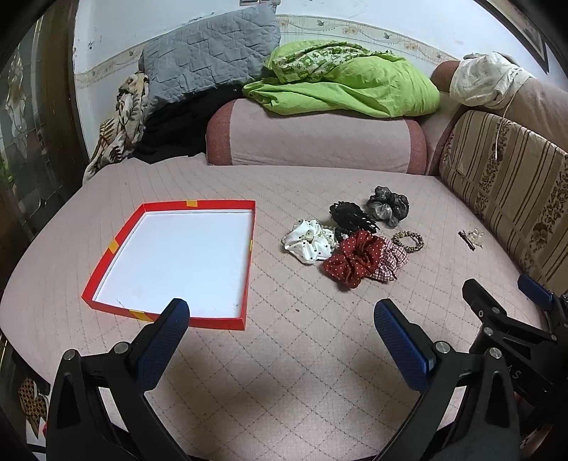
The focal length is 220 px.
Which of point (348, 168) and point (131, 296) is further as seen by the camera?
point (348, 168)

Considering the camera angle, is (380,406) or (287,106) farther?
(287,106)

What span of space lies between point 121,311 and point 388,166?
811 millimetres

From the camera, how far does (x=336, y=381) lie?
19.6 centimetres

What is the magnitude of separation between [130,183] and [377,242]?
0.68 m

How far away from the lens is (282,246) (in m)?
0.37

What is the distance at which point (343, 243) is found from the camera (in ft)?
1.08

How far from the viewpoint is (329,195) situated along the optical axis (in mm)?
504

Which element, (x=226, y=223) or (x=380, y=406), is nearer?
(x=380, y=406)

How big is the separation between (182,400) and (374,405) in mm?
209

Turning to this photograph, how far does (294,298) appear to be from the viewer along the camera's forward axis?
11.35 inches

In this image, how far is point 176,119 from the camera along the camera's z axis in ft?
2.11

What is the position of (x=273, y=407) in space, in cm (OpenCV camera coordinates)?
(-1.0, 17.7, 17.4)

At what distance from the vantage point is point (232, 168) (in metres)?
0.63

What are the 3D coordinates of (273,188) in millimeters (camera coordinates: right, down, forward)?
(-22, -117, 522)

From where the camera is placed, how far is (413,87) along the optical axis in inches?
20.71

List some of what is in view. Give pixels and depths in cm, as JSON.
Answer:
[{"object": "pink bolster", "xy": [315, 137], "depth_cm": 63.0}, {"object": "white dotted scrunchie", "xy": [307, 240], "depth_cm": 35.2}, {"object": "red tray", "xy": [121, 237], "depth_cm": 33.3}, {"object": "green blanket", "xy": [348, 87], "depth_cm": 55.8}, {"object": "grey pillow", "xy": [210, 58], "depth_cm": 56.4}, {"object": "red dotted scrunchie", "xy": [354, 257], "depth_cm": 30.7}]

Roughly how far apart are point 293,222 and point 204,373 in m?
0.31
